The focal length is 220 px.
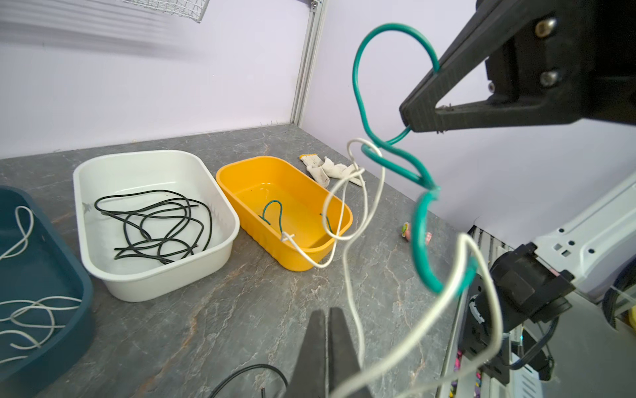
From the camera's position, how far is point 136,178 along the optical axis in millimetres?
391

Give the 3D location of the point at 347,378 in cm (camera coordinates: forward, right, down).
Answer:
(6.0, 0.7, 4.6)

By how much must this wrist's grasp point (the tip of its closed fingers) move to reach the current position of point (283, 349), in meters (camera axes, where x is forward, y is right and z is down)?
(0.183, -0.047, 0.127)

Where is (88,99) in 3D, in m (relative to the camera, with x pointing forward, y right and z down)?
(0.447, -0.469, -0.181)

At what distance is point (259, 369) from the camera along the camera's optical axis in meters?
0.255

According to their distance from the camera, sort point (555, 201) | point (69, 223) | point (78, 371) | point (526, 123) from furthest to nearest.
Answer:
point (555, 201) → point (69, 223) → point (78, 371) → point (526, 123)

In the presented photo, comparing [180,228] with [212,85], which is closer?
[180,228]

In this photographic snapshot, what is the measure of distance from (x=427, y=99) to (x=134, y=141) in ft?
2.168

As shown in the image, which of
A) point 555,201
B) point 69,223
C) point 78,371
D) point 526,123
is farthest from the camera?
point 555,201

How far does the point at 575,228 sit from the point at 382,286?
0.276 metres

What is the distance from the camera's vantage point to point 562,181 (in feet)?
1.717

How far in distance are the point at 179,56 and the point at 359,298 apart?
2.082 ft

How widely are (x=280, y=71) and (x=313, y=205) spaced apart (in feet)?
1.711

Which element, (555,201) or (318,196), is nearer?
(318,196)

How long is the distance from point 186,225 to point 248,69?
0.506m

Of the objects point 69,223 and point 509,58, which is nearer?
point 509,58

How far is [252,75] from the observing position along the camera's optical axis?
2.276ft

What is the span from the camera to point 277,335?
0.287 metres

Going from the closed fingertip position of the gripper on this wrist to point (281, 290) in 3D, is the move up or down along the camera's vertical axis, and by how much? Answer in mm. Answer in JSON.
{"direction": "down", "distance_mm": 81}

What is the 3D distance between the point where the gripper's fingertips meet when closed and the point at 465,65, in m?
0.133

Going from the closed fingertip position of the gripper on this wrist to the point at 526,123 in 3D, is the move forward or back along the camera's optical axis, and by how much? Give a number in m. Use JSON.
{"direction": "forward", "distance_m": 0.022}

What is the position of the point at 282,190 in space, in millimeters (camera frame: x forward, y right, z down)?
(514, -92, -12)

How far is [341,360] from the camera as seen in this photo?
0.216ft

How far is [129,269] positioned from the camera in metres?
0.290

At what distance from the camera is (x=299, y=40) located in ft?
2.503

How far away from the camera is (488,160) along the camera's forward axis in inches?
23.24

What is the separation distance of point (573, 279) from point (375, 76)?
627 mm
